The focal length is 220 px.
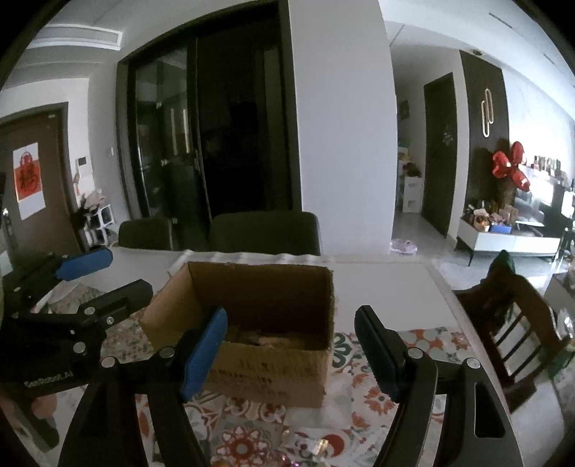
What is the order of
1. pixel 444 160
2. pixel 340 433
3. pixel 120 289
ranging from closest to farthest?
pixel 120 289, pixel 340 433, pixel 444 160

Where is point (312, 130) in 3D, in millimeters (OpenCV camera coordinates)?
(122, -680, 1158)

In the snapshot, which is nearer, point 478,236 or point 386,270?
point 386,270

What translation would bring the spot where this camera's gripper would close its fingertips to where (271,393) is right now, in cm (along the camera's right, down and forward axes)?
(-2.6, 14.8, 10.5)

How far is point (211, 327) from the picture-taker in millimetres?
89

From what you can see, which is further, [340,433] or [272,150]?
[272,150]

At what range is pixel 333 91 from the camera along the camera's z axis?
1033 mm

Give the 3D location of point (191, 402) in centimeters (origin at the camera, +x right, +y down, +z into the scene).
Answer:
(-15.2, 23.8, 25.2)

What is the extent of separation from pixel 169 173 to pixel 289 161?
99.9 centimetres

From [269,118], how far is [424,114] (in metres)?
2.754

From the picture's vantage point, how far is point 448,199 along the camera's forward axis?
222.2 centimetres

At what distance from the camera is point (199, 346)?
0.253 feet

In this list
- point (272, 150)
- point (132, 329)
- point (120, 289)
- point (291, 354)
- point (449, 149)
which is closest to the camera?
point (120, 289)

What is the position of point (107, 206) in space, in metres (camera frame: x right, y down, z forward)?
(-1.762, -0.397, 1.560)

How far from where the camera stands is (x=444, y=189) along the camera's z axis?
228.3cm

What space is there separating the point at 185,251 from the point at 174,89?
1.426m

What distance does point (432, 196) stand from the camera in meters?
2.657

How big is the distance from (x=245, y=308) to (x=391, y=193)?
4.022ft

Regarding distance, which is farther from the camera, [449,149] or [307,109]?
[449,149]

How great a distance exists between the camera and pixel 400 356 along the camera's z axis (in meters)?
0.064

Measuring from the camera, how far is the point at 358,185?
50.05 inches

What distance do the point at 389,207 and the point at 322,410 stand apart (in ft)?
4.268

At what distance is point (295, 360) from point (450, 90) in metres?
3.064

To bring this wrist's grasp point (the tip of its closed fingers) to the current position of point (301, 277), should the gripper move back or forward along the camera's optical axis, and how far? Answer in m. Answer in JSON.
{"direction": "forward", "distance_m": 0.185}

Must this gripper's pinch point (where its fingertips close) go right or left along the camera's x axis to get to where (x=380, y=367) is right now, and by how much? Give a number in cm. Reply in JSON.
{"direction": "right", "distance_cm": 3.2}

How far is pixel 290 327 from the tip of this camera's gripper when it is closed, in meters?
0.257

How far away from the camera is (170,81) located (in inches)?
46.21
